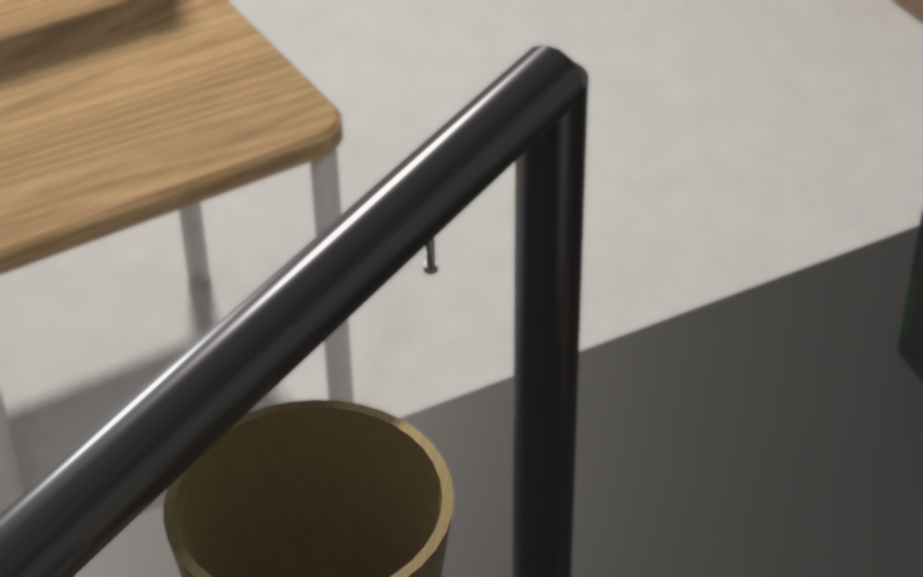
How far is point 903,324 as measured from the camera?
966mm

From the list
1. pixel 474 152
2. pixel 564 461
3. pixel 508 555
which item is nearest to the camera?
pixel 474 152

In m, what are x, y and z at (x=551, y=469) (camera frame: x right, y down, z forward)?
(0.034, 0.068, 0.723)

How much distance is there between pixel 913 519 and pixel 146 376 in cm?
153.2

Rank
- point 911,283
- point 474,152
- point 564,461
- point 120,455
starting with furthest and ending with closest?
point 911,283, point 564,461, point 474,152, point 120,455

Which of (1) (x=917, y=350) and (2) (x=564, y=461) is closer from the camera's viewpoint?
(2) (x=564, y=461)

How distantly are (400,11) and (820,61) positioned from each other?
0.63 metres

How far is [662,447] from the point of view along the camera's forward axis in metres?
0.93

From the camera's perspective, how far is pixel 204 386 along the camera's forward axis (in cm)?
49.9

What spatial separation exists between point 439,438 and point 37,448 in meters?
1.37

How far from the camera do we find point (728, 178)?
8.512 ft

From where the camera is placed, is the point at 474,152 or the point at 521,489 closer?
the point at 474,152

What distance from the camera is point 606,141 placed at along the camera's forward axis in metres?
2.66

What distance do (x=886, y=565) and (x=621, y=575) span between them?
0.393ft

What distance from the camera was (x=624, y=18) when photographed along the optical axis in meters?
2.91

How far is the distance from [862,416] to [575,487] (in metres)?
0.15

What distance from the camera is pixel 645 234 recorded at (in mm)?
2503

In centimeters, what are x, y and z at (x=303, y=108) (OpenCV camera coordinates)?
(-15.7, -17.9, 192.6)

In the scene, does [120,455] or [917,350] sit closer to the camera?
[120,455]

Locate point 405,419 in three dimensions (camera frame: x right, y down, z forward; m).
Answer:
(-0.027, 0.064, 0.945)

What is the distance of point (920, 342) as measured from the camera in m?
0.97

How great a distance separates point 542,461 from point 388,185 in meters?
0.19

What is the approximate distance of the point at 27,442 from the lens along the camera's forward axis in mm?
2223
